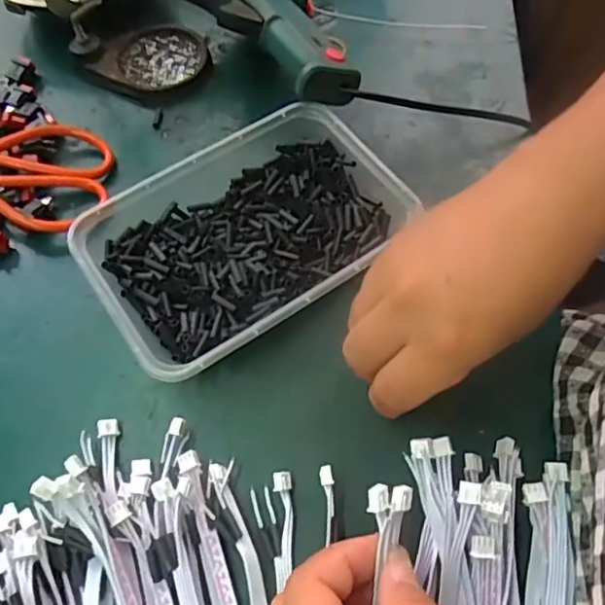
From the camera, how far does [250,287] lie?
1.011ft

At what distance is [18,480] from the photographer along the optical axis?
0.930ft

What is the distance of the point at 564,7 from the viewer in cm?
73.5

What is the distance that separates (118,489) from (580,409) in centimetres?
21.5

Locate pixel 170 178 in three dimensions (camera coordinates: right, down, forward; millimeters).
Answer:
(-74, -69, 328)

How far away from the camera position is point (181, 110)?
0.398 m

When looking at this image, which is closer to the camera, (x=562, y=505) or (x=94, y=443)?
(x=562, y=505)

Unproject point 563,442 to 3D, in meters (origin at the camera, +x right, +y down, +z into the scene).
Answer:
(0.121, 0.065, 0.272)

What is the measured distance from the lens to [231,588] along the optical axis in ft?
0.843

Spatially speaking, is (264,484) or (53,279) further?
(53,279)

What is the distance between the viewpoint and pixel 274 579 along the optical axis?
0.847 feet

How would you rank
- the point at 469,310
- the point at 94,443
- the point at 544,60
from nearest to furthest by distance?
the point at 469,310 < the point at 94,443 < the point at 544,60

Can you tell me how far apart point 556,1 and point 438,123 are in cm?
48.9

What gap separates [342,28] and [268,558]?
35.0cm

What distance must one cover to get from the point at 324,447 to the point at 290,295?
8.0 centimetres

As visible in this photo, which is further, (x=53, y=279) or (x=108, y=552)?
(x=53, y=279)

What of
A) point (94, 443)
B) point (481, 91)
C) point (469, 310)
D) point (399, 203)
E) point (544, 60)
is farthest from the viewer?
point (544, 60)

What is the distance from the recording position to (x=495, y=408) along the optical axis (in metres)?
0.290

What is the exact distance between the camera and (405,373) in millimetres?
242

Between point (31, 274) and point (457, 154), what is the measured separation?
271 millimetres

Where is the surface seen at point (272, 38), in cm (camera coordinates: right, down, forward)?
(-1.8, -16.2, 36.1)

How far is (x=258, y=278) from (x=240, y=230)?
1.71 inches

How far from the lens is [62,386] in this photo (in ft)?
1.021
